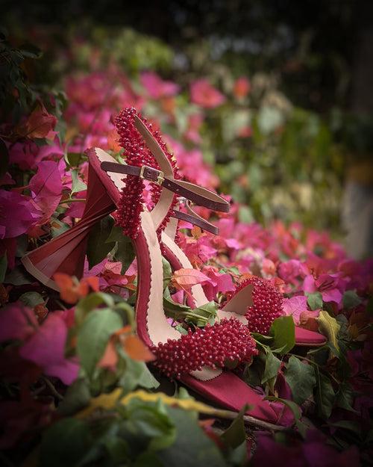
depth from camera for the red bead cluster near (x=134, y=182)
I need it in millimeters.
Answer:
514 millimeters
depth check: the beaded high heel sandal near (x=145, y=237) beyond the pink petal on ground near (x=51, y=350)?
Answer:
yes
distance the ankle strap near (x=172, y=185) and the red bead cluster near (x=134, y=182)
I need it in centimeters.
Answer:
3.4 centimeters
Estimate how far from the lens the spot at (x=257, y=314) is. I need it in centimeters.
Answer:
53.9 centimeters
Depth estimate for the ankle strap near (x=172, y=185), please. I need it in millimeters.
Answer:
534 millimeters
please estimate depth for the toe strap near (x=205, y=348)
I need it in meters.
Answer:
0.486 meters
